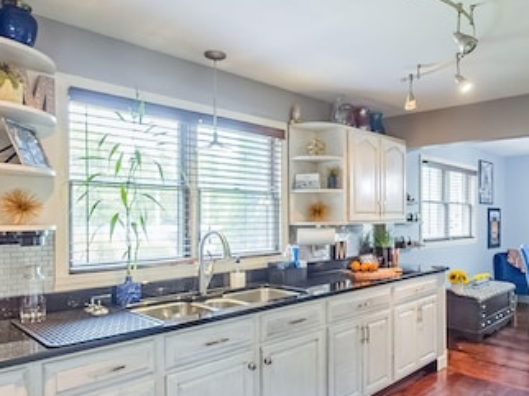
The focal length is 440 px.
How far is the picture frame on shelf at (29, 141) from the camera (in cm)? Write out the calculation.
Edges: (4, 120), (48, 167)
Real size ≈ 29.0 cm
Size in pixels = sqrt((48 - 4)^2 + (167 - 120)^2) = 64 px
Depth = focal length * real size / size in pixels = 440 * 29.0 / 64 = 199.4 cm
